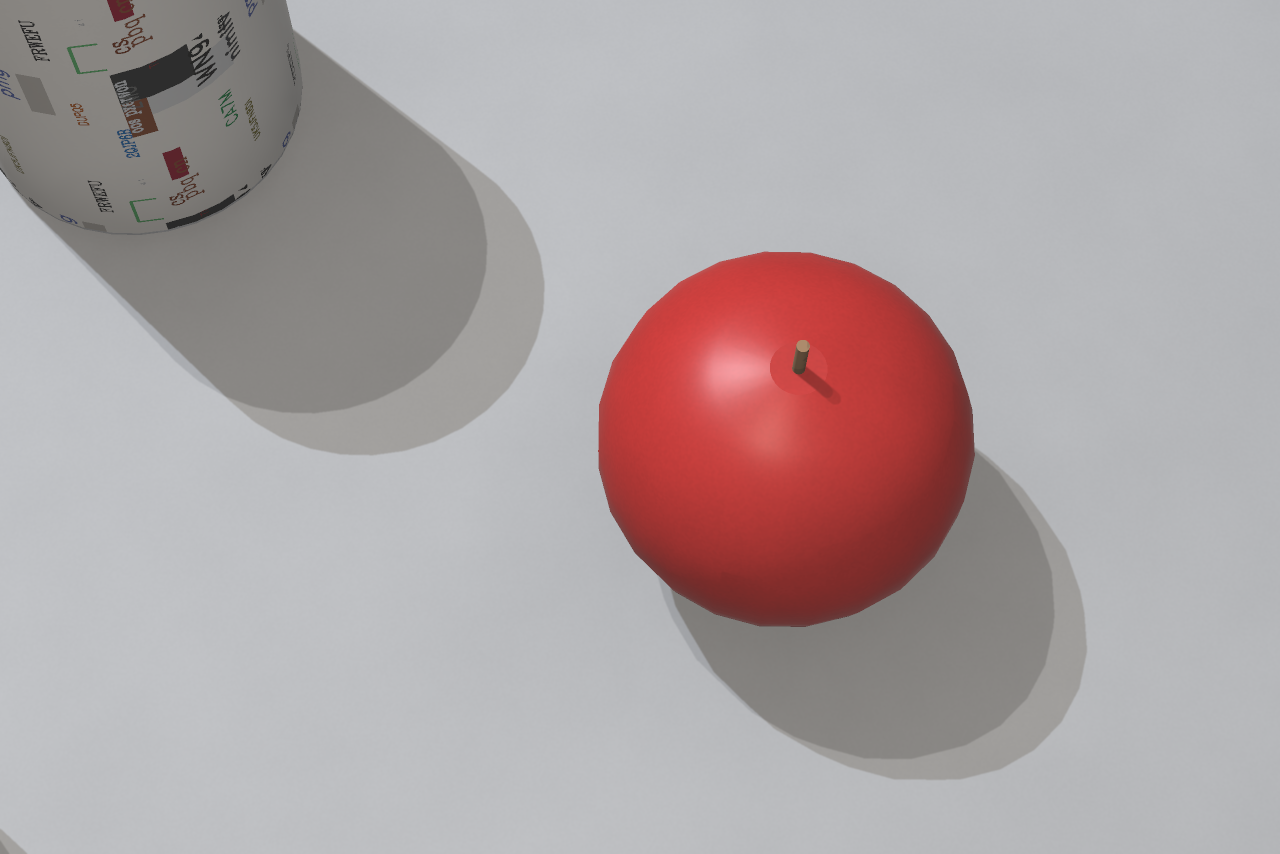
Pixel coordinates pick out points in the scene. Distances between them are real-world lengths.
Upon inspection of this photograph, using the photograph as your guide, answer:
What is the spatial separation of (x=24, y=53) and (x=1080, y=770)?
0.848ft

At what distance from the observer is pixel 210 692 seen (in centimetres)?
47.3

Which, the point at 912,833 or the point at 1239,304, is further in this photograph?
the point at 1239,304

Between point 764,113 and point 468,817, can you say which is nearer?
point 468,817

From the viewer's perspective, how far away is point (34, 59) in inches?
17.37

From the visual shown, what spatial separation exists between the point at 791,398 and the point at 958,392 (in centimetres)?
3.9

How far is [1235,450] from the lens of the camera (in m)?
0.498

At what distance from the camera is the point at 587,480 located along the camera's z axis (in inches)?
19.40

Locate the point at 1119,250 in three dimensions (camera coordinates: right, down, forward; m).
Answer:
(0.110, -0.041, 0.517)

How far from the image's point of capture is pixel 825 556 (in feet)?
1.407

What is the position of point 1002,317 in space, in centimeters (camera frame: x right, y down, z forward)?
(8.2, -2.5, 51.0)

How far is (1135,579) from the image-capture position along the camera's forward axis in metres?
0.486

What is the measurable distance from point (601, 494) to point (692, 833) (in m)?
0.077

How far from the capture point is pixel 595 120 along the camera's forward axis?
52.8cm

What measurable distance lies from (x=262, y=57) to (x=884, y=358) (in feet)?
0.501

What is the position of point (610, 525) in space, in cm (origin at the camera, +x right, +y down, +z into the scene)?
(-0.6, 2.1, 48.9)

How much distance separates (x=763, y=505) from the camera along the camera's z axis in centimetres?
42.4

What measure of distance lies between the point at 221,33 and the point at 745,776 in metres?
0.187

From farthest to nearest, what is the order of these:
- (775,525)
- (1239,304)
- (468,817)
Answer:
(1239,304) → (468,817) → (775,525)

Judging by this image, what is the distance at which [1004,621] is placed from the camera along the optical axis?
0.482 m

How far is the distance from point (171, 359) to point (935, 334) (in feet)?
0.566

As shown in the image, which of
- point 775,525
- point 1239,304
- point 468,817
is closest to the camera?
point 775,525
